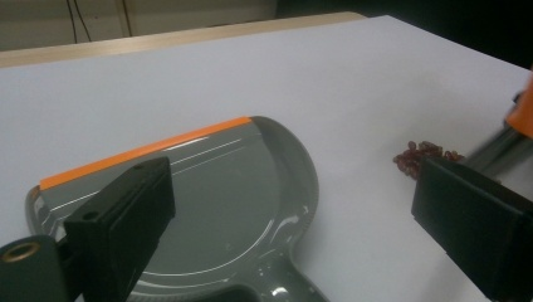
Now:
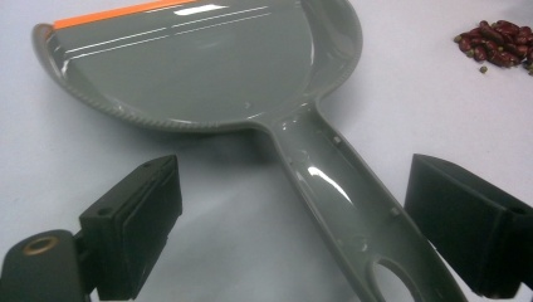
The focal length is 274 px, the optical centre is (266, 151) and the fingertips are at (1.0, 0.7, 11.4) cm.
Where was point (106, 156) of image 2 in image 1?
out of view
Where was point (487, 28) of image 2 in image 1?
[416, 151]
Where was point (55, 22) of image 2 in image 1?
[41, 181]
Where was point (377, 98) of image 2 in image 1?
[338, 224]
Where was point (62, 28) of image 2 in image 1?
[48, 188]
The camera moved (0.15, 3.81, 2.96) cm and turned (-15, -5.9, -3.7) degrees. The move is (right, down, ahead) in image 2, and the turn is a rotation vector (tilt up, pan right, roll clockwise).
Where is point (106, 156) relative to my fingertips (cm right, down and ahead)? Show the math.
Same point in image 1: out of view, so can't triangulate
Depth ≈ 13.7 cm
Right of the camera = (x − centre x) × depth ÷ focal length = (106 − 266) × 13.7 ÷ 274 = -8.0 cm
Down from the camera = (y − centre y) × depth ÷ focal length = (156 − 151) × 13.7 ÷ 274 = 0.2 cm
From the fingertips = (right, down, depth) − fingertips = (-8.0, 0.2, 13.7) − (1.0, 0.7, 11.4) = (-9.0, -0.5, 2.3) cm
Would the fingertips close on that exact spot? no
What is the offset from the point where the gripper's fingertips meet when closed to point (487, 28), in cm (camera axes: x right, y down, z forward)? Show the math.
Same point in image 1: (416, 151)
Lens distortion: small
Corrected for the turn = (416, 151) rotated by (15, 5.9, 3.7) degrees = (463, 87)
Parallax in y = 87 − 28 = 59 px
Pixels from centre = 87 − 151 = -64 px
Depth = (focal length × move down − pixels from centre × move ahead) ÷ parallax = (274 × 3.81 − (-64) × 2.96) ÷ 59 = (1043.94 − (-189.44)) ÷ 59 = 1233.38 ÷ 59 = 20.9 cm
Right of the camera = (x − centre x) × depth ÷ focal length = (487 − 266) × 20.9 ÷ 274 = 16.9 cm
Down from the camera = (y − centre y) × depth ÷ focal length = (28 − 151) × 20.9 ÷ 274 = -9.4 cm
From the fingertips = (right, down, depth) − fingertips = (16.9, -9.4, 20.9) − (1.0, 0.7, 11.4) = (15.9, -10.1, 9.5) cm
Would the fingertips close on that exact spot? no
